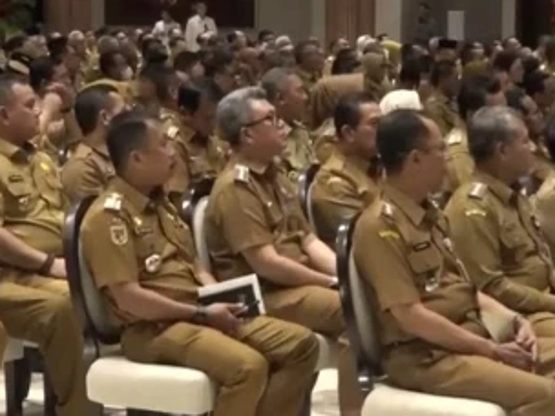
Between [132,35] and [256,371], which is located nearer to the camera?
[256,371]

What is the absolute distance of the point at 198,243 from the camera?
6080mm

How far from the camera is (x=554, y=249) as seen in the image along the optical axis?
6098 millimetres

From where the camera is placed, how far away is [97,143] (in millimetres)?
7134

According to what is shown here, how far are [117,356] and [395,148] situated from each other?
1272 mm

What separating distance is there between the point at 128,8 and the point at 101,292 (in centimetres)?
1911

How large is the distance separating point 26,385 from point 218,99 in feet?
6.72

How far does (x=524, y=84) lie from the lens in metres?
10.2

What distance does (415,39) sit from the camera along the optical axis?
21.2 metres

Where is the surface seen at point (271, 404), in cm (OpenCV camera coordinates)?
(-2, 67, 551)

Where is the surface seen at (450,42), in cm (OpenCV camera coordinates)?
(172, -165, 1618)

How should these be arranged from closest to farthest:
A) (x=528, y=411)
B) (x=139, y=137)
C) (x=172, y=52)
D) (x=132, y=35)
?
(x=528, y=411), (x=139, y=137), (x=172, y=52), (x=132, y=35)

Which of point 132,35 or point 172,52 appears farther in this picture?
point 132,35

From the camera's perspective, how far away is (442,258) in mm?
5114

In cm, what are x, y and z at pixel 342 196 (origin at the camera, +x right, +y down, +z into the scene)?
(26, -5, 659)

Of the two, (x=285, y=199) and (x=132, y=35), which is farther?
(x=132, y=35)

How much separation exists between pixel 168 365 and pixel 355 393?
0.83m

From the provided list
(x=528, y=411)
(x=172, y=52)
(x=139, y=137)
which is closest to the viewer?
(x=528, y=411)

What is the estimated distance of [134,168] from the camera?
5.63m

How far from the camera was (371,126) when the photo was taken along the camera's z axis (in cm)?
648

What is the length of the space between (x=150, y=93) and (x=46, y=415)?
9.92 ft

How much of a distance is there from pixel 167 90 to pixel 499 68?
3407 mm

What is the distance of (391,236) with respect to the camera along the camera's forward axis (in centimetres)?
492
